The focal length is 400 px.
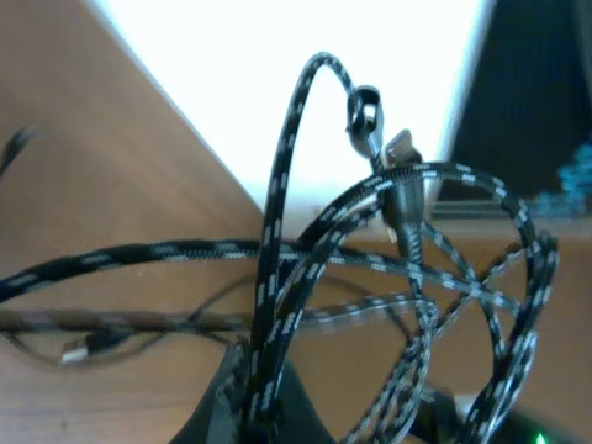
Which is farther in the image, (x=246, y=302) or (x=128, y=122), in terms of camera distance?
(x=246, y=302)

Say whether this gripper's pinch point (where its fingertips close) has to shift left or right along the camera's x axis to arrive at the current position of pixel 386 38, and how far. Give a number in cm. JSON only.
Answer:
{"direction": "right", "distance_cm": 10.4}

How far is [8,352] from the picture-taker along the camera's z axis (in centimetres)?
29.7

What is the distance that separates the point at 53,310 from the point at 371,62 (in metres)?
0.422

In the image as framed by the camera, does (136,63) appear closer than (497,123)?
Yes

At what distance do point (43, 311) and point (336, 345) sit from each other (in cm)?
79.7

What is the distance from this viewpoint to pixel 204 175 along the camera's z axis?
64.8 centimetres

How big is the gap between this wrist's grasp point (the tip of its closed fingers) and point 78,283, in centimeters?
34.7

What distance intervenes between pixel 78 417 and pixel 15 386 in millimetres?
89

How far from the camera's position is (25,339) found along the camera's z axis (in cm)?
31.4

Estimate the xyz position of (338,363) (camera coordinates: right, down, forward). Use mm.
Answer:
(104, 352, 1007)

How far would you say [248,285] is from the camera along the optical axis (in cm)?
85.0

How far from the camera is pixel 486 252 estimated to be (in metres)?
1.026

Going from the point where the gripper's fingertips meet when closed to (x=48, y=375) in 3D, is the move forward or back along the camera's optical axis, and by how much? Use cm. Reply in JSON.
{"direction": "forward", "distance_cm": 24.1}

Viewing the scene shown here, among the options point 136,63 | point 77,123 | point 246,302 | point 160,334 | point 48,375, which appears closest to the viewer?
point 48,375

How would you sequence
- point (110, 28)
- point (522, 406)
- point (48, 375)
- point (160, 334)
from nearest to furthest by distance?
point (48, 375)
point (110, 28)
point (160, 334)
point (522, 406)

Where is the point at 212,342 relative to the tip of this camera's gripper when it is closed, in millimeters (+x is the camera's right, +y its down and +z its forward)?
(-134, 171, 576)

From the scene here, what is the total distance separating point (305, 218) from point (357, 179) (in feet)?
0.841

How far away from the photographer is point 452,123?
0.589 metres

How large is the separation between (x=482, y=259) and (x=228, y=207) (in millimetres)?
656

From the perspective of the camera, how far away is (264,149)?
68.1cm

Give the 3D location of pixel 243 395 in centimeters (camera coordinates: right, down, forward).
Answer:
(-0.9, 3.0, 6.8)

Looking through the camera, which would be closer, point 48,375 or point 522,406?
point 48,375

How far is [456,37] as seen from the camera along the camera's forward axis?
1.415ft

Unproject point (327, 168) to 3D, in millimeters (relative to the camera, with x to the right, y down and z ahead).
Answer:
(56, -97, 737)

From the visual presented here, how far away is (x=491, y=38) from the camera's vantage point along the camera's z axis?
18.86 inches

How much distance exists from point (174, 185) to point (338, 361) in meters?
0.664
